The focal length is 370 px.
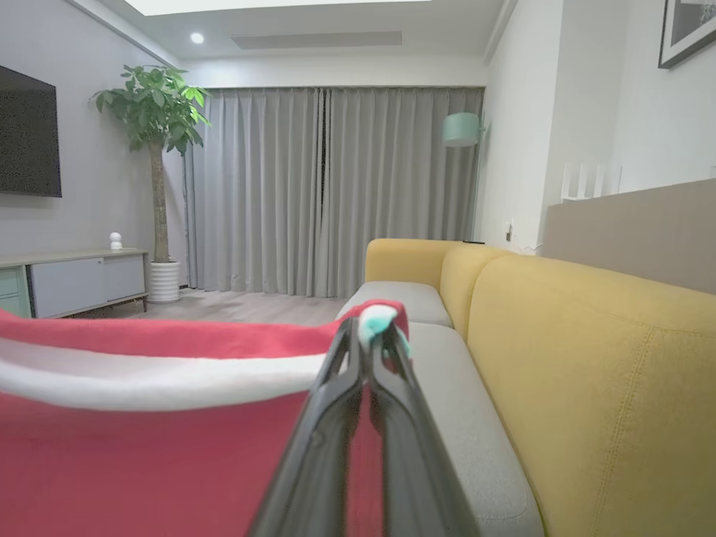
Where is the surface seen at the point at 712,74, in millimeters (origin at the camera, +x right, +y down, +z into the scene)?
(1040, -570, 1057)

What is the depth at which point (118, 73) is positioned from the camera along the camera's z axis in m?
2.98

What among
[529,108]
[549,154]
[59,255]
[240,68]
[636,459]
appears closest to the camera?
[636,459]

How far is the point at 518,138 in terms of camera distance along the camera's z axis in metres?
2.13

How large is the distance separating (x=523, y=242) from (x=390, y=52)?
7.911ft

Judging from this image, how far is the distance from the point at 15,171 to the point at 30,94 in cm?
48.2

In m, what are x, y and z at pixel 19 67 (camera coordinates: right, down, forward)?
(-2.019, -1.203, 2.208)

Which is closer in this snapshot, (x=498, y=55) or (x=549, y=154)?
(x=549, y=154)

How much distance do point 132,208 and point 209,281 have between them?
3.392 ft

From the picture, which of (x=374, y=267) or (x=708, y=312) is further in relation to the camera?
(x=374, y=267)

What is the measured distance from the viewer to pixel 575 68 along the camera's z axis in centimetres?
157.7

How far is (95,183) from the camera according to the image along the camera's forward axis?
278.8 centimetres

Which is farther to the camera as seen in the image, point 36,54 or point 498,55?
point 498,55

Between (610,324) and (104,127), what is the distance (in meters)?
3.47

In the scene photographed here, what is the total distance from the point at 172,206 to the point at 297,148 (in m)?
1.34

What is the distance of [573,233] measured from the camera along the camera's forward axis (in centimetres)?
135.7

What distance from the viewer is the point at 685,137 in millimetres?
1159

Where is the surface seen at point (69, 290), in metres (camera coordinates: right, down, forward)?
(-1.738, 0.133, 2.195)

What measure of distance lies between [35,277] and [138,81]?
1829 mm

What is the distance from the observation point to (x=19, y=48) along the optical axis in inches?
86.76

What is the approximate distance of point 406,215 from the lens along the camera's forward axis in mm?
3573

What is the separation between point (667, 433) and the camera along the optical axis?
1.407 ft

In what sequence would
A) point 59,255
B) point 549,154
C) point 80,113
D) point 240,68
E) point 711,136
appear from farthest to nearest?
point 240,68, point 80,113, point 59,255, point 549,154, point 711,136
